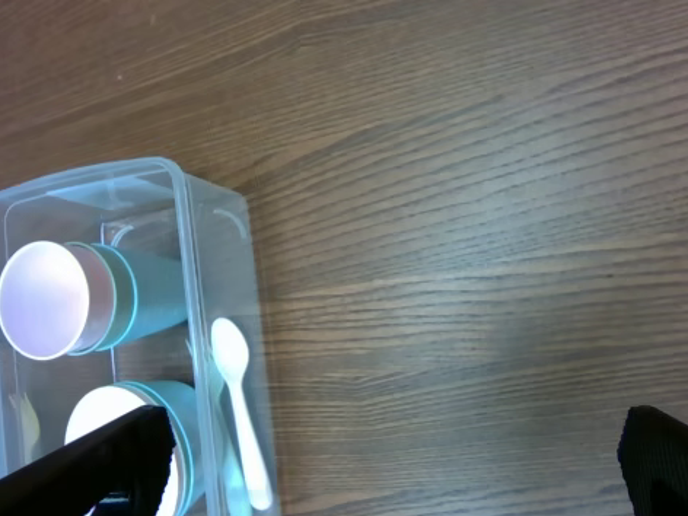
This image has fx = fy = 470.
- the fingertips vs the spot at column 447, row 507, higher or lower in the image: higher
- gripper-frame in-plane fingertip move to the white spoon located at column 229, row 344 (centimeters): 12.9 left, then 14.6 down
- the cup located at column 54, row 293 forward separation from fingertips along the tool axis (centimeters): 18.8
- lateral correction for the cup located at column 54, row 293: left
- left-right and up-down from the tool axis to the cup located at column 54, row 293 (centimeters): 21.3 left, then 7.1 down
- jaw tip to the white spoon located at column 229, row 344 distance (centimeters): 31.0
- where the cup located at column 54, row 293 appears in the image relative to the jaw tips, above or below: above
